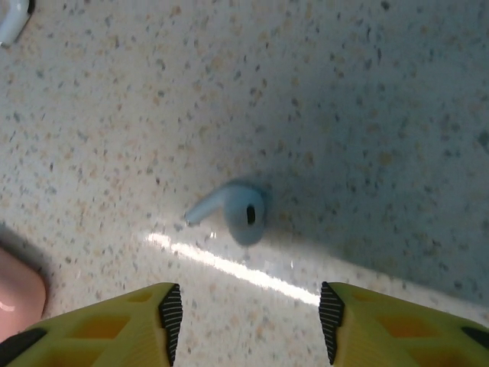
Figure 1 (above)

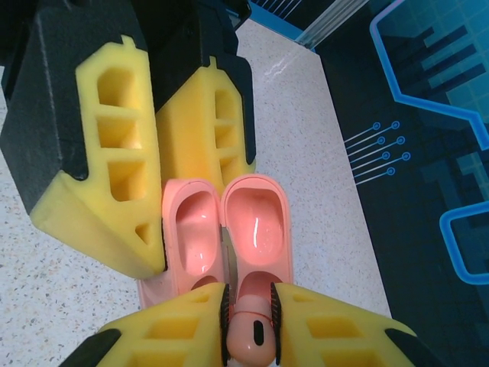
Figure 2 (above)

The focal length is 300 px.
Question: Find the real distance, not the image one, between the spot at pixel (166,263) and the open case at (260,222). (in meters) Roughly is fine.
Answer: 0.03

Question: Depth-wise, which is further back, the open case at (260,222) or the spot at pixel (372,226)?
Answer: spot at pixel (372,226)

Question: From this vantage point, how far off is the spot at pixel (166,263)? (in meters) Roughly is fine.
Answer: 0.09

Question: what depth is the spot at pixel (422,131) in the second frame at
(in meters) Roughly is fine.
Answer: 0.60

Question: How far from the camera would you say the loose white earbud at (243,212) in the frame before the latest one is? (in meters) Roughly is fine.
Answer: 0.10

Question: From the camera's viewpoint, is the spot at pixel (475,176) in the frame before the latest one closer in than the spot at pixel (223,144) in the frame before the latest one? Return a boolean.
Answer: true

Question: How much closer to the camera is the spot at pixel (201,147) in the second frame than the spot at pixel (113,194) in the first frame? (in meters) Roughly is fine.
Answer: 0.03

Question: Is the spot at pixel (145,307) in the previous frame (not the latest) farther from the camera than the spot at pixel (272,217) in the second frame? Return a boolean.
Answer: false

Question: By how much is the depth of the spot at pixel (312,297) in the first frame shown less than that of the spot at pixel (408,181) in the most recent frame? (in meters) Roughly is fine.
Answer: 0.50

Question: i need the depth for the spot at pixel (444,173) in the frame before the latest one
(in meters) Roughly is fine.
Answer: 0.09

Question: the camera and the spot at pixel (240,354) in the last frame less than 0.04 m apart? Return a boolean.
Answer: false

